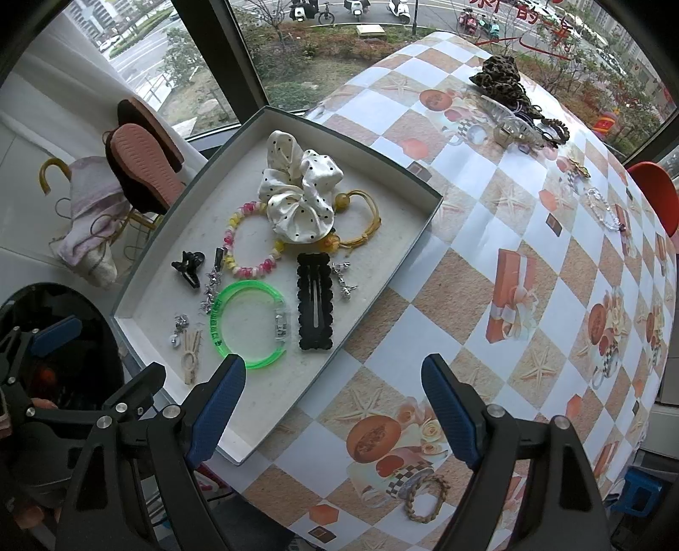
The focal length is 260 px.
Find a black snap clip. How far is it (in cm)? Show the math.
Location: (315, 301)
Endpoints: (315, 253), (315, 350)
Apparent size = 350 − 253 = 97 px
Actual size ≈ 8.1 cm
Distance = focal length × actual size / apparent size = 260 × 8.1 / 97 = 21.7 cm
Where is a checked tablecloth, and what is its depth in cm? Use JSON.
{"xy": [530, 237], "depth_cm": 21.8}
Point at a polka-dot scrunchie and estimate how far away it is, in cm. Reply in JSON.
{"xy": [296, 195], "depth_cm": 20.6}
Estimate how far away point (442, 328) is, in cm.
21.5
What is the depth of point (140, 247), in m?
0.707
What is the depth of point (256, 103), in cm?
57.2
